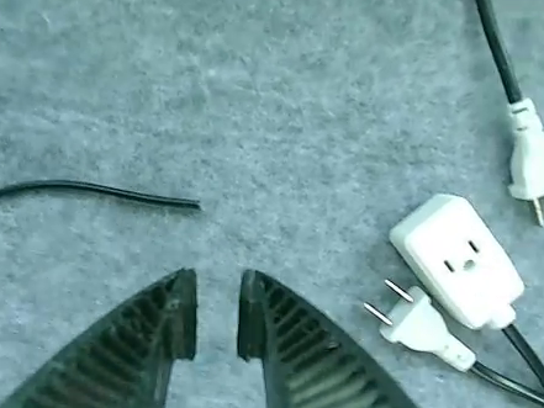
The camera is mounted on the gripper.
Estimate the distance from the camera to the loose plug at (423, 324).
Looks like 228 mm.
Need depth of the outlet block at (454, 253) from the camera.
It's about 217 mm away.
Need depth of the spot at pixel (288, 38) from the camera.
I'd say 227 mm.
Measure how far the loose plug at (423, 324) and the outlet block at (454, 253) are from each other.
Estimated: 33 mm.
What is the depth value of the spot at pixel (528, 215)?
About 241 mm.
